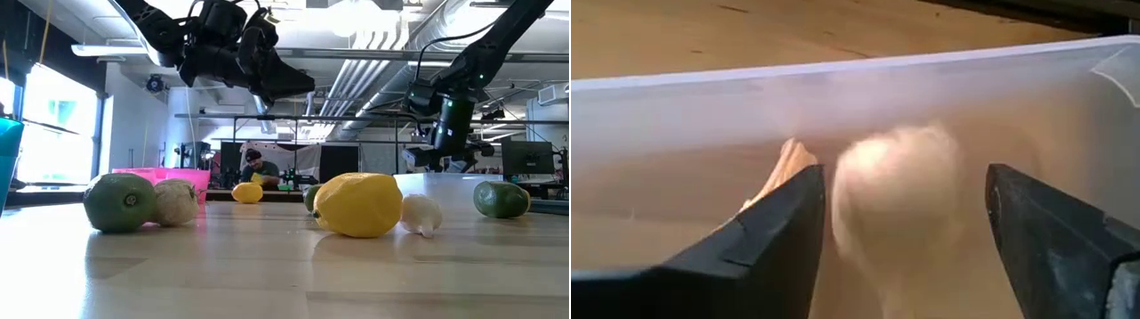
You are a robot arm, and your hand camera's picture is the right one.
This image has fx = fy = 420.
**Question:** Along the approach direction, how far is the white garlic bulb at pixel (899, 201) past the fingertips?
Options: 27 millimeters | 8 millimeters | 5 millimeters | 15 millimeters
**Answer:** 27 millimeters

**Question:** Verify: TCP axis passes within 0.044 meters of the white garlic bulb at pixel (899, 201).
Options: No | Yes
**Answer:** Yes

